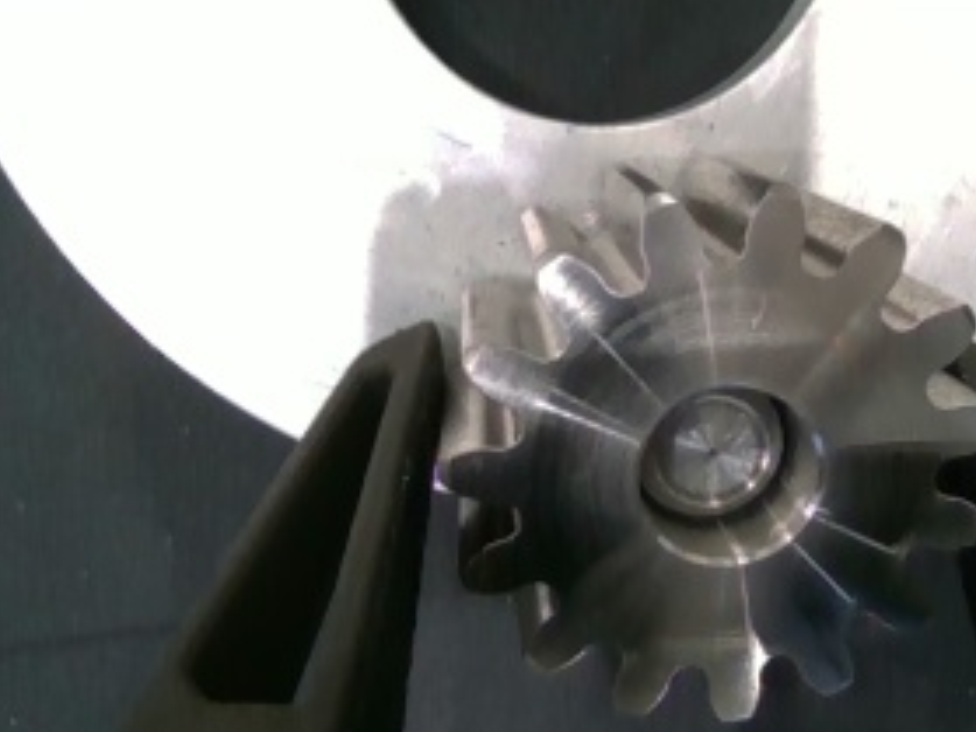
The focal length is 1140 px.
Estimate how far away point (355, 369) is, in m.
0.109
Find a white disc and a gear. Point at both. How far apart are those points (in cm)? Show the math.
White disc: at (274, 176), depth: about 11.9 cm
Gear: at (715, 425), depth: about 10.4 cm
Gap across the image: about 5.2 cm
Depth gap = 11.9 - 10.4 = 1.5 cm
Distance = sqrt(gap across the image^2 + depth gap^2) = sqrt(5.2^2 + 1.5^2) = 5.4 cm
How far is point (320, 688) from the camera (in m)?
0.078
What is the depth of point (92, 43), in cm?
11.4
